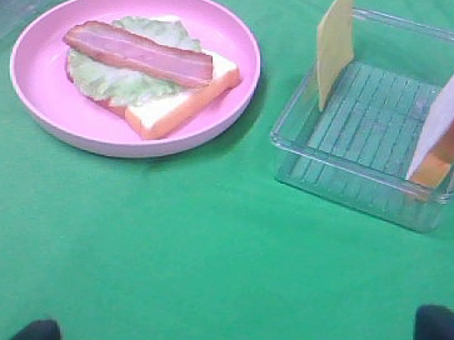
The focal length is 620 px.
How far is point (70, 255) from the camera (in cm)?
42.4
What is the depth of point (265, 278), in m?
0.42
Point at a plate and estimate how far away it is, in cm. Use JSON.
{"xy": [53, 100], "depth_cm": 51.3}
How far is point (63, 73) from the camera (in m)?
0.54
